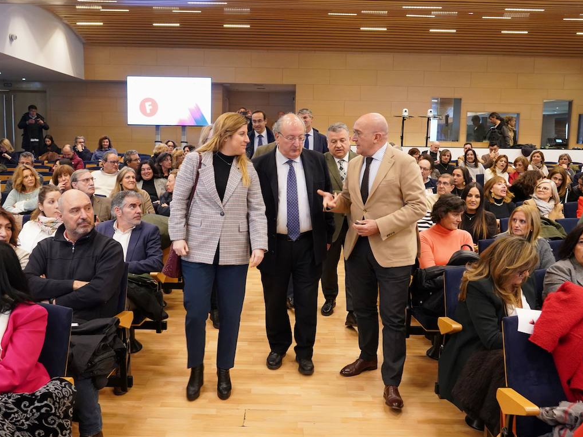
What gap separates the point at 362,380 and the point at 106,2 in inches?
368

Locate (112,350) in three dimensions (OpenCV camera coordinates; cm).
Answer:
(-85, 63, 257)

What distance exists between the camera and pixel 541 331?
2.15 meters

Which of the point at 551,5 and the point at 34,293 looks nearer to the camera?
the point at 34,293

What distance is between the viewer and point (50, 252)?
9.35ft

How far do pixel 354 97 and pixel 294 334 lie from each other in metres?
12.0

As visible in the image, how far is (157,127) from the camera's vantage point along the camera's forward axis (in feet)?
43.3

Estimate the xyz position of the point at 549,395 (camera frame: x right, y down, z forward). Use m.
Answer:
(1.03, 0.71, 2.19)

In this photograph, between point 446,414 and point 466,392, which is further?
point 446,414

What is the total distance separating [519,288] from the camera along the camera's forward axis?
2698 mm

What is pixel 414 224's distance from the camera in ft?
10.2

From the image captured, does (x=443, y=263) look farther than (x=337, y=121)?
No

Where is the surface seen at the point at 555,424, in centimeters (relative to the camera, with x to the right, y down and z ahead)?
(97, 76, 202)

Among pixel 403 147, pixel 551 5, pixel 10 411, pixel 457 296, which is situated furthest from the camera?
pixel 403 147

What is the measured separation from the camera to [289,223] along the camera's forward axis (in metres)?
3.29

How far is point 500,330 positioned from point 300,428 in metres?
1.12

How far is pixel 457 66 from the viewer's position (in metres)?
14.8

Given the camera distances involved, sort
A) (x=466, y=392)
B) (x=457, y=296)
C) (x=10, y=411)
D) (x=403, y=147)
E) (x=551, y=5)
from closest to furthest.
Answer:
(x=10, y=411)
(x=466, y=392)
(x=457, y=296)
(x=551, y=5)
(x=403, y=147)

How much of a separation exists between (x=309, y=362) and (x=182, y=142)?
32.4 feet

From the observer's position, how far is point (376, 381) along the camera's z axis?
3.39m

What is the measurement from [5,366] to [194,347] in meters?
1.24

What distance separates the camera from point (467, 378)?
2.49 m

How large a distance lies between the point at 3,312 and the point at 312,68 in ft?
44.1
